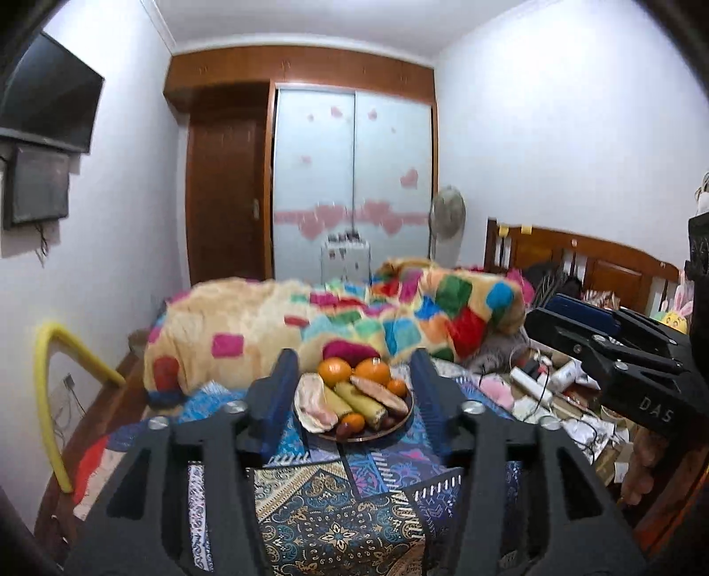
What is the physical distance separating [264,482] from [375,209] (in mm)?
2258

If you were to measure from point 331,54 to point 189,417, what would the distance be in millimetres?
2699

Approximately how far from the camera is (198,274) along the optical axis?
8.392 feet

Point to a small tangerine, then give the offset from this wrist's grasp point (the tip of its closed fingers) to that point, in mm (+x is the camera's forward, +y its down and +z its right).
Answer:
(353, 421), offset (216, 154, -2)

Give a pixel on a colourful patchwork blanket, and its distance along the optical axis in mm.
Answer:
(355, 324), 856 mm

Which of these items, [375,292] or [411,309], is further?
[375,292]

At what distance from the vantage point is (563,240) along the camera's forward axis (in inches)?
45.56

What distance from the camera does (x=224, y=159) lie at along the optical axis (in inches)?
92.15

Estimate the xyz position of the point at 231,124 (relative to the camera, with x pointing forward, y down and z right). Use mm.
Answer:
(2252, -1673, -1280)

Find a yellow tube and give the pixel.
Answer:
(41, 398)

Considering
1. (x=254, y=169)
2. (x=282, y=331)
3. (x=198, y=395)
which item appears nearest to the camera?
(x=198, y=395)

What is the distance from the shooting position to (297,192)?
212.2 centimetres

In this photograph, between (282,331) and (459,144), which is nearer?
(282,331)

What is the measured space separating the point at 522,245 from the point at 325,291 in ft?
4.066

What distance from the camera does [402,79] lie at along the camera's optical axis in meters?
2.011

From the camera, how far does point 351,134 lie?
2089 mm

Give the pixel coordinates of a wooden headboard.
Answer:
(590, 262)

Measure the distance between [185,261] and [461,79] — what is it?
10.556 ft

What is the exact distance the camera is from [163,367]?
0.608m

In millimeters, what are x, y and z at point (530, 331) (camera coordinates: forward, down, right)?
(133, 27, 101)

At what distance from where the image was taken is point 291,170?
6.755ft
